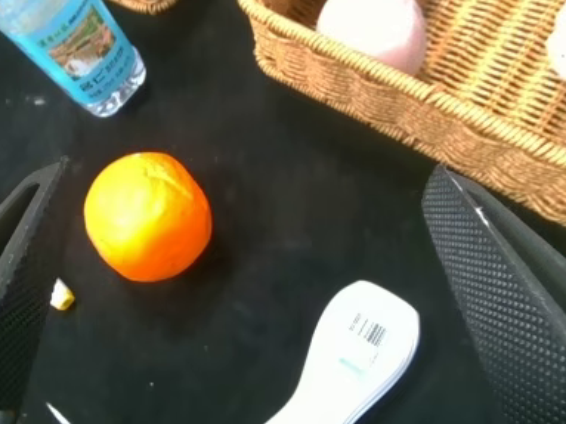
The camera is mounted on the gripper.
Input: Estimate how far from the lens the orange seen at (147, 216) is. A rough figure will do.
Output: 25 cm
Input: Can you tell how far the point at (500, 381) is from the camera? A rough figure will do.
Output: 10 cm
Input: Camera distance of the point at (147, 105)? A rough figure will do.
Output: 35 cm
